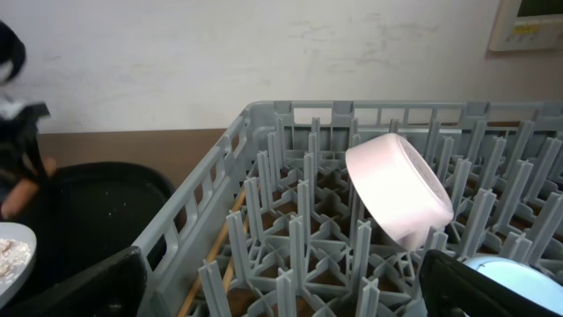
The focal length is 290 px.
gripper advance to level with the white bowl at (x=401, y=192) ... 14 centimetres
lateral correction for the white bowl at (x=401, y=192) ... Right
fingertip approach offset of the white plate at (x=14, y=232) ... 20 centimetres
sideways move to the white plate at (x=14, y=232) ... Left: 33 centimetres
